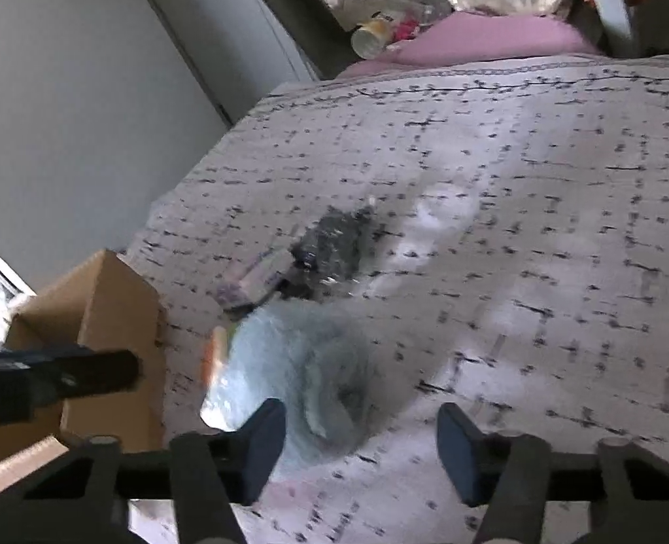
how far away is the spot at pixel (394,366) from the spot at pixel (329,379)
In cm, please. roughly 6.8cm
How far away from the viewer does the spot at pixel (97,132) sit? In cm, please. roughly 138.8cm
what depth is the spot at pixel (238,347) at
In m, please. roughly 0.253m
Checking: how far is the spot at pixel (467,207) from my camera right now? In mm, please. roughly 371mm
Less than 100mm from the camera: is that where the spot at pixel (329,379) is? no
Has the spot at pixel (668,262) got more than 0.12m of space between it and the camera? yes
